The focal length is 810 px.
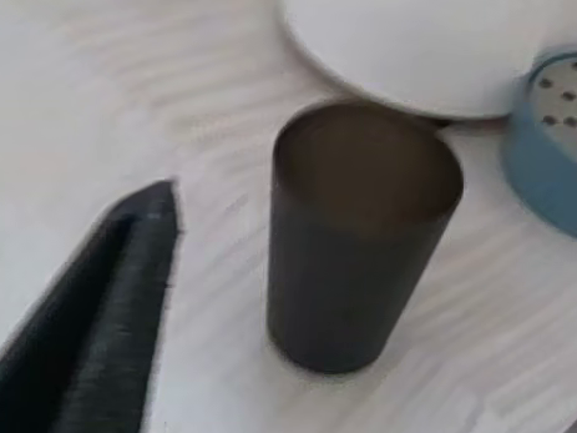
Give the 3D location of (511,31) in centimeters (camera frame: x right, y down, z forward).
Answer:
(13.1, -10.8, 47.3)

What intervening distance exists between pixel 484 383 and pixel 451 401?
0.021 metres

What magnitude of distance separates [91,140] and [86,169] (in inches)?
1.02

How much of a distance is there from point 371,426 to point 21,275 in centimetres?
19.5

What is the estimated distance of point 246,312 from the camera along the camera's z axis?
0.422m

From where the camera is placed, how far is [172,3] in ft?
2.006

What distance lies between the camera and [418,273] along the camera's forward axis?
1.109 ft

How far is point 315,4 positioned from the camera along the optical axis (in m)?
0.516

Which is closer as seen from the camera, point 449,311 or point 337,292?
point 337,292

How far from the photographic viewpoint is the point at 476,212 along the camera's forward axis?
0.486 m

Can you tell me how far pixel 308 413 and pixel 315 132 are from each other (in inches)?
5.26

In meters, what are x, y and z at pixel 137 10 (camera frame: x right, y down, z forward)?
(-0.109, -0.149, 0.602)

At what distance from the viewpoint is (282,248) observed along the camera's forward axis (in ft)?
1.116

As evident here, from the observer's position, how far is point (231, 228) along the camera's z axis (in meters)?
0.461

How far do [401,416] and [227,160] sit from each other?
195 millimetres

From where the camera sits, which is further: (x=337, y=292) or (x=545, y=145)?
(x=545, y=145)

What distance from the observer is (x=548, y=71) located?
1.660 feet

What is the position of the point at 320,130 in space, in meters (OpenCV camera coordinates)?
(0.015, -0.037, 0.354)

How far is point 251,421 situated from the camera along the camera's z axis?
14.94 inches
